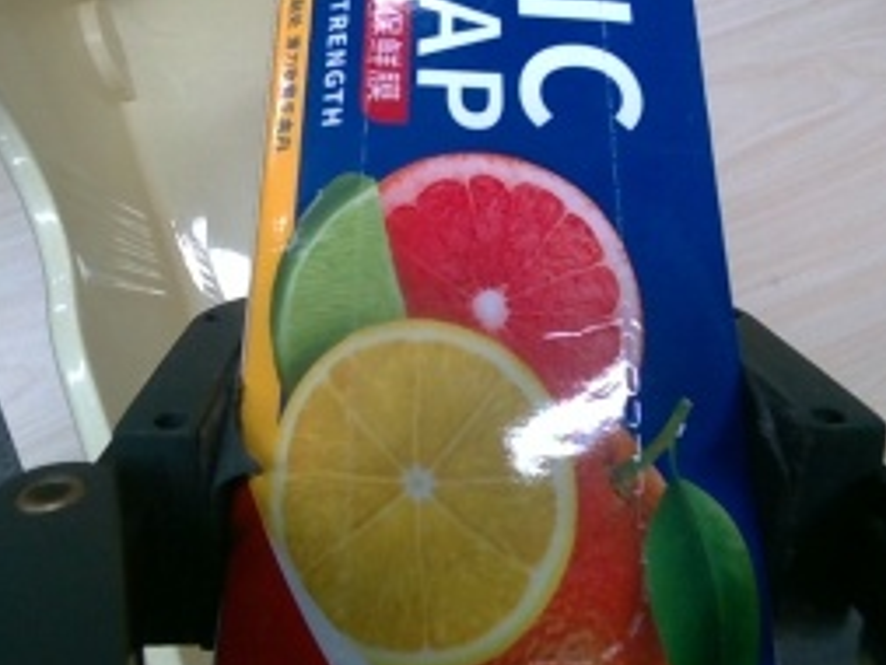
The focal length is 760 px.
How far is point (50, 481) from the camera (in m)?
0.070
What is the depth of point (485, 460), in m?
0.078
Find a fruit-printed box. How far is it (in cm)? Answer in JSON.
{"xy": [499, 554], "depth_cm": 7.6}
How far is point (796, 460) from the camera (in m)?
0.073
